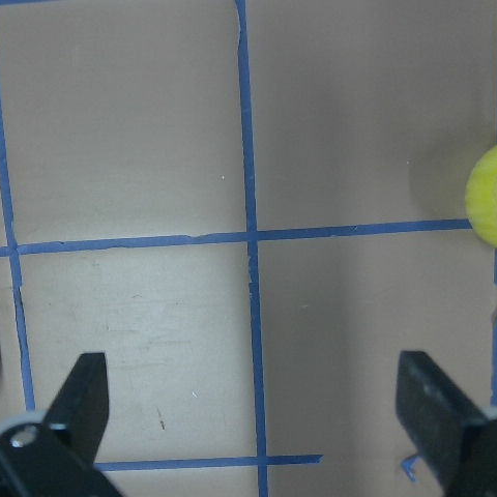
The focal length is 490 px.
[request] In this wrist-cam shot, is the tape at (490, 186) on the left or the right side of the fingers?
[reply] The lateral correction needed for the tape at (490, 186) is to the right.
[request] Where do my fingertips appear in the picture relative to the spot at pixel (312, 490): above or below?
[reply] The fingertips appear above the spot at pixel (312, 490) in the picture.
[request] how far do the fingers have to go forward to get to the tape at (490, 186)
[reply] To be level with the tape at (490, 186), the gripper must still advance 28.4 cm.
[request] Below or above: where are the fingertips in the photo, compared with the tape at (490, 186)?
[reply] The fingertips appear below the tape at (490, 186) in the photo.
